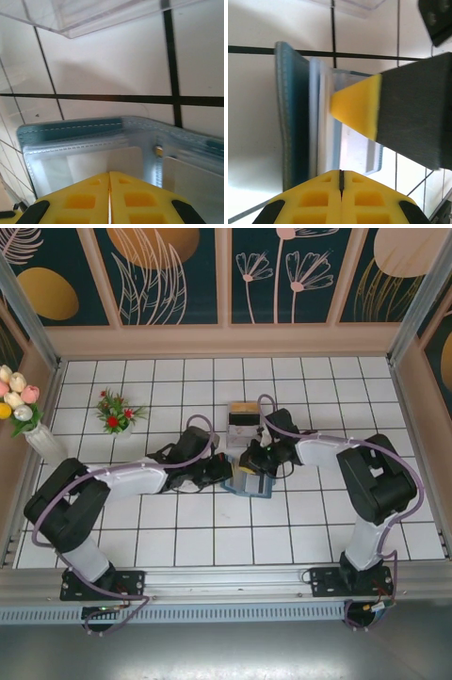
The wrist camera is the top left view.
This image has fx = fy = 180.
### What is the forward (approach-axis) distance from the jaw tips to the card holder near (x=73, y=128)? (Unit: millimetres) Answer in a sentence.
Only counting the approach direction, the card holder near (x=73, y=128) is forward of the fingertip plane by 7 millimetres.

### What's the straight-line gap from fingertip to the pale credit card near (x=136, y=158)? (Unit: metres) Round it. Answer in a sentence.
The separation between the fingertips and the pale credit card near (x=136, y=158) measures 0.02 metres.

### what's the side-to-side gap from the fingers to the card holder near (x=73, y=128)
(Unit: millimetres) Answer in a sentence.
The horizontal offset in the image from the tool tip to the card holder near (x=73, y=128) is 17 millimetres to the left.

